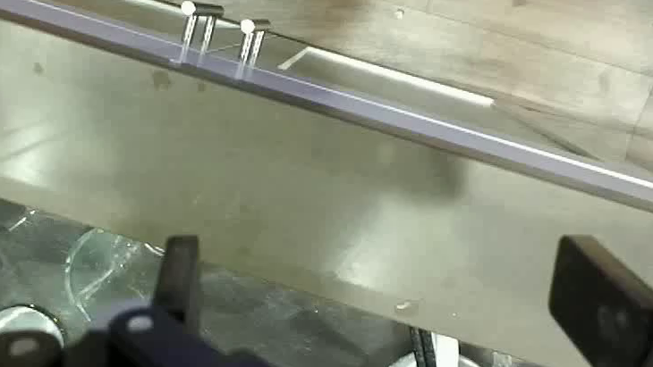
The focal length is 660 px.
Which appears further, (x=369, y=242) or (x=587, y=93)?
(x=587, y=93)

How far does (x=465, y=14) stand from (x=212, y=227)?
1.08 m

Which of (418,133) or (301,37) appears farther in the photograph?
(301,37)

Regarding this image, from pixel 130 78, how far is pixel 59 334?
35.1 cm

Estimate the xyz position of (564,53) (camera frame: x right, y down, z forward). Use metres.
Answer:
(0.457, -0.253, 1.338)

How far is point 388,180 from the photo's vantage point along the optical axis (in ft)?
1.13

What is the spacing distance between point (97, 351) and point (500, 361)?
1.455ft

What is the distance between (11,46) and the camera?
0.33 meters

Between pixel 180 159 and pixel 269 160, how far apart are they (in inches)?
1.88

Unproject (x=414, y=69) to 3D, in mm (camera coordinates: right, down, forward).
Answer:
(173, -230, 1350)

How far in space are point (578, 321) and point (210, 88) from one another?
228 millimetres

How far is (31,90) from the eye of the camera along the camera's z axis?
0.34 meters

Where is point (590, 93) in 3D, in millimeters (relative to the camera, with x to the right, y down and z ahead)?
(513, -177, 1356)

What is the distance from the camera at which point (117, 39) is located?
0.36m

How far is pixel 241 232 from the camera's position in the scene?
349 mm

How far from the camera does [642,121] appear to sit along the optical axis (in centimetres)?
136.9

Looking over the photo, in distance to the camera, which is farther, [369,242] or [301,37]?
[301,37]

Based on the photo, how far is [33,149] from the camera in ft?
1.12

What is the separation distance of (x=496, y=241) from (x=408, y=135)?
0.237 feet

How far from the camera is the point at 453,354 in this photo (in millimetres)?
488

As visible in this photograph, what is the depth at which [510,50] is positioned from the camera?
1.34 m
